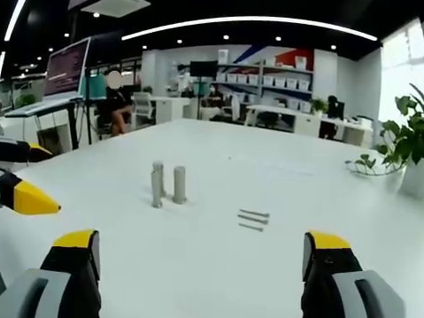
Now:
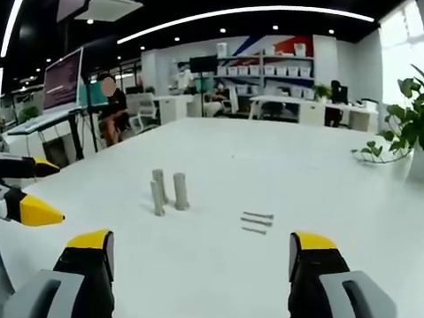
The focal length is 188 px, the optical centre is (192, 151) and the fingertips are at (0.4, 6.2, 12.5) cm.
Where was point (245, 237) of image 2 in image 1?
[242, 234]
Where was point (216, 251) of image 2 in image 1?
[213, 245]
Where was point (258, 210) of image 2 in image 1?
[254, 209]
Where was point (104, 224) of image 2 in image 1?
[97, 216]
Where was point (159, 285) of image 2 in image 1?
[155, 278]
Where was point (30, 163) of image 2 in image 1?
[24, 147]
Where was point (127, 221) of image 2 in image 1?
[123, 213]
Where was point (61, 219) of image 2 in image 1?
[57, 209]
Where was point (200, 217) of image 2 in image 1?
[198, 211]
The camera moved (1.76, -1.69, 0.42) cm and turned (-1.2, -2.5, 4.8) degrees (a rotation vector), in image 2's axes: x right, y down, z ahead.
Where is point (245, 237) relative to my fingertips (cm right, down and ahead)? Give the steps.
Match in image 1: (242, 234)
Lens distortion: large, but it has little effect on this depth
With the camera's turn undone = (242, 234) rotated by (1.2, 2.5, -4.8) degrees = (257, 226)
Disparity in x = 257 - 245 = 12 px
Pixels from centre = 257 - 192 = 65 px
Depth = (focal length * move right - pixels from centre * move ahead) / disparity = (188 * 1.76 - 65 * 0.42) / 12 = (330.88 - 27.3) / 12 = 303.58 / 12 = 25.3 cm
Right of the camera: about 8.0 cm
Down from the camera: about 12.9 cm
Offset = (right, down, depth) - fingertips = (8.0, 12.9, 25.3) - (0.4, 6.2, 12.5) = (7.6, 6.7, 12.8) cm
Between the fingers? no
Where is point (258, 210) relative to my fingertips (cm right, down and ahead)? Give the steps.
Match in image 1: (254, 209)
Lens distortion: too large to triangulate
Depth: about 30.1 cm
Right of the camera: about 11.4 cm
Down from the camera: about 10.2 cm
Offset = (right, down, depth) - fingertips = (11.4, 10.2, 30.1) - (0.4, 6.2, 12.5) = (11.0, 4.0, 17.6) cm
Between the fingers? no
